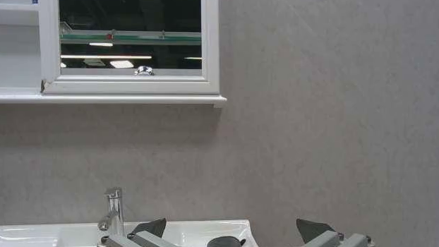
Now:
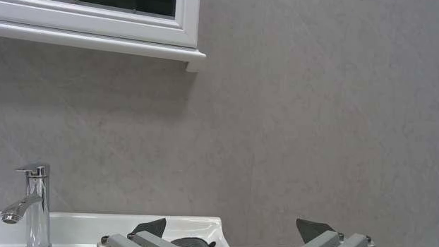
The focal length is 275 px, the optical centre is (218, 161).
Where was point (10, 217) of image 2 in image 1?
[103, 226]
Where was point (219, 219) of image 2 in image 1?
[247, 221]
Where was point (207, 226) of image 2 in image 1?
[238, 227]
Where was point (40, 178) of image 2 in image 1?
[116, 198]
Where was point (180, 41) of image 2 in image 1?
[207, 91]
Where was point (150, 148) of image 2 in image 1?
[190, 169]
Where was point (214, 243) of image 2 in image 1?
[245, 240]
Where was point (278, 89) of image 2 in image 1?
[288, 113]
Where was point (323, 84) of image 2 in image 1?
[327, 104]
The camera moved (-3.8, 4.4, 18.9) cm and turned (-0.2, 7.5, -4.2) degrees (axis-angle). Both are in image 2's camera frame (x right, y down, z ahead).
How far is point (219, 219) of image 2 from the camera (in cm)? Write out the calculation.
Same point in image 1: (247, 221)
Lens distortion: small
Without the rotation = (247, 221) rotated by (0.2, -7.5, 4.2) degrees = (207, 220)
Parallax in x = 207 − 219 = -12 px
Pixels from centre = 207 − 218 = -11 px
Depth = (focal length × move right − pixels from centre × move ahead) / parallax = (275 × (-3.8) − (-11) × 18.9) / (-12) = (-1045 − (-207.9)) / (-12) = -837.1 / (-12) = 69.8 cm
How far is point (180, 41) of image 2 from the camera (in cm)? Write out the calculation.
Same point in image 1: (207, 91)
Lens distortion: small
Without the rotation = (207, 91) rotated by (0.2, -7.5, 4.2) degrees = (176, 87)
Parallax in y = 87 − 41 = 46 px
Pixels from centre = 87 − 161 = -74 px
Depth = (focal length × move down − pixels from centre × move ahead) / parallax = (275 × 4.4 − (-74) × 18.9) / 46 = (1210 − (-1398.6)) / 46 = 2608.6 / 46 = 56.7 cm
